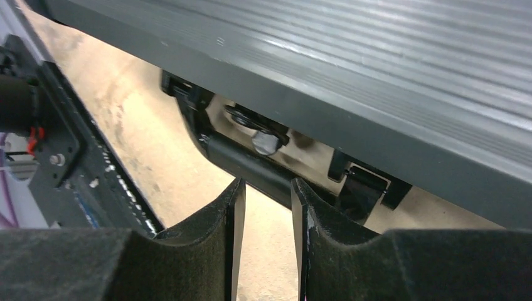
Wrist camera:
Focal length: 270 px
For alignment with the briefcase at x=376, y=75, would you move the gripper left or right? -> Right!
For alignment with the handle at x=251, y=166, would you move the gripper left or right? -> Left!
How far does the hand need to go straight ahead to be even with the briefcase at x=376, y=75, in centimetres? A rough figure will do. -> It's 1 cm.
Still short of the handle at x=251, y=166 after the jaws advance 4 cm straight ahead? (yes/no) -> no
